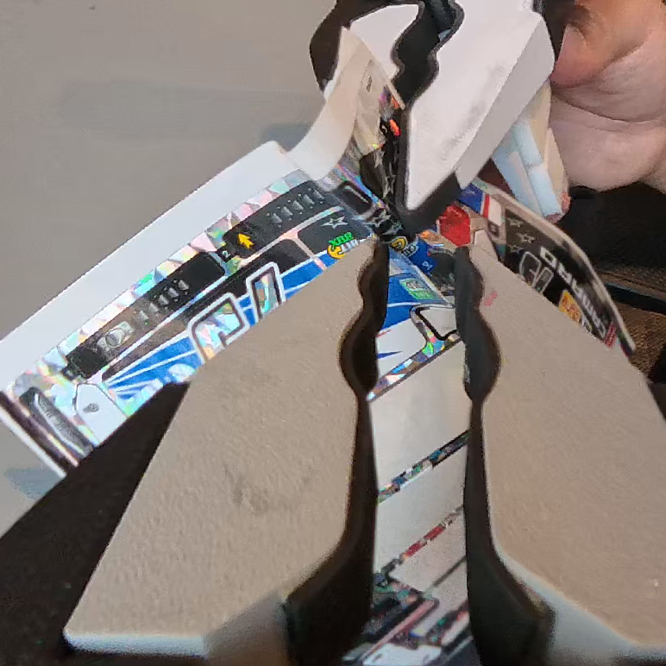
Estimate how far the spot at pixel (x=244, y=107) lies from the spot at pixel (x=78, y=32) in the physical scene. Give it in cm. 8.4 centimeters.
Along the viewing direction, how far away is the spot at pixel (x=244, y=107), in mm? 332 millimeters.
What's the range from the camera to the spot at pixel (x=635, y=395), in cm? 8.8 centimeters.
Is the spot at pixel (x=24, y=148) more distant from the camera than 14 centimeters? Yes.
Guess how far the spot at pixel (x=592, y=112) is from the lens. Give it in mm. 253 millimeters.
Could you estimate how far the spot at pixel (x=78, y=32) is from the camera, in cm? 34.0 centimeters.
